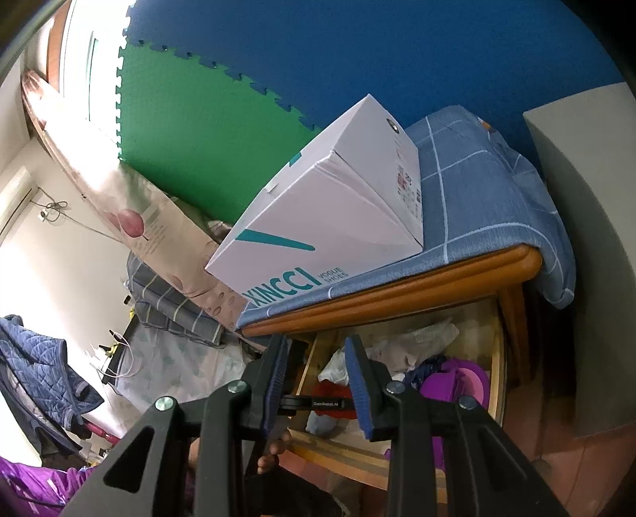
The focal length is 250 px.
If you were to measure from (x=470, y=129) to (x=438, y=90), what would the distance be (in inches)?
7.03

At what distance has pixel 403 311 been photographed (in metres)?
0.210

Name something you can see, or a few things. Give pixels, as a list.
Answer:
- bright window (80, 60)

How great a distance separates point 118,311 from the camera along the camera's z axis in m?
1.217

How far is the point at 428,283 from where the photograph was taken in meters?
0.180

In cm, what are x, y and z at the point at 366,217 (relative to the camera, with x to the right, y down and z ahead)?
(4.2, -4.5, 18.5)

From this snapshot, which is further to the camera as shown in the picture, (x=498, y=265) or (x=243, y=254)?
(x=243, y=254)

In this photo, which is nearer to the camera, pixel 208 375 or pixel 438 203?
pixel 438 203

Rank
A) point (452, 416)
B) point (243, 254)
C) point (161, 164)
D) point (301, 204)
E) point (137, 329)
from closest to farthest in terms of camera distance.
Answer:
point (452, 416), point (301, 204), point (243, 254), point (161, 164), point (137, 329)

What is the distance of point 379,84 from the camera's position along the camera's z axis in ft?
1.196

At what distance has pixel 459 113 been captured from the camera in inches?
11.26

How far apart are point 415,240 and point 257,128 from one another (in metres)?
0.559

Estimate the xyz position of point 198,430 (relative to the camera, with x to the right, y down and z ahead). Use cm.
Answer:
(-3.8, 5.2, 6.3)

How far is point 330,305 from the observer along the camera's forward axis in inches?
10.43

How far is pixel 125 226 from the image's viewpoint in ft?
2.317

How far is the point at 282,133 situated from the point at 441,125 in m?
0.397

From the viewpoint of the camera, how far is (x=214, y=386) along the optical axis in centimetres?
112.3

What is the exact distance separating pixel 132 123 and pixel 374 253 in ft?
2.939
